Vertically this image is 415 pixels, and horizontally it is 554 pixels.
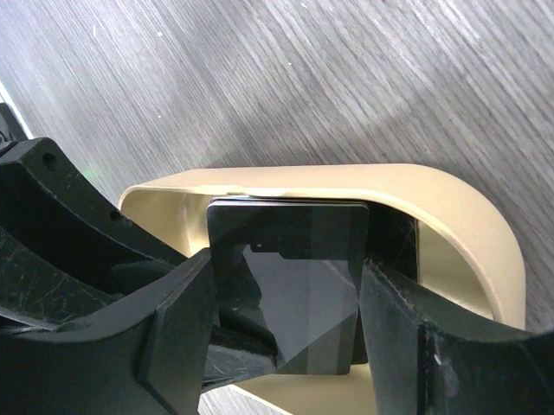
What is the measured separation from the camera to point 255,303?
0.462 feet

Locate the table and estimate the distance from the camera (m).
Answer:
(451, 78), 0.115 m

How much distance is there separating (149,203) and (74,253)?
5.8cm

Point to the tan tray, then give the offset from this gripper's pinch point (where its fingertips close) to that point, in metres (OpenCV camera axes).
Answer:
(473, 225), offset (0.050, -0.015, -0.050)

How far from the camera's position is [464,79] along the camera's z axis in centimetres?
11.3

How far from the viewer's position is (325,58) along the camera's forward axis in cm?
14.2

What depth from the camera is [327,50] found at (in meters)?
0.140

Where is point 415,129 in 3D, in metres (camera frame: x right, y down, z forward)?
(0.048, -0.027, 0.127)

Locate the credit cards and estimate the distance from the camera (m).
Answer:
[286, 277], 0.135 m

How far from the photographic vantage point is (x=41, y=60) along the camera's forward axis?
307 mm

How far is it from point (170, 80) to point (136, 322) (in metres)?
0.162

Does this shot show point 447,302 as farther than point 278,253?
No

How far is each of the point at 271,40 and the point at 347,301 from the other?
0.109m

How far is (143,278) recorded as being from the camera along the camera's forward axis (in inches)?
6.05

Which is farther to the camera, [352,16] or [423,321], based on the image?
[352,16]

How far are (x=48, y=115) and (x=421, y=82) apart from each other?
0.326m

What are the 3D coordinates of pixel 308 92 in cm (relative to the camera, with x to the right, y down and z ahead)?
(1.3, -4.6, 15.2)

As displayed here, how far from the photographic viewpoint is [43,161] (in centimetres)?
14.1

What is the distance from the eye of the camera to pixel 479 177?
11.9cm

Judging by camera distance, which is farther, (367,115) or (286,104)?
(286,104)
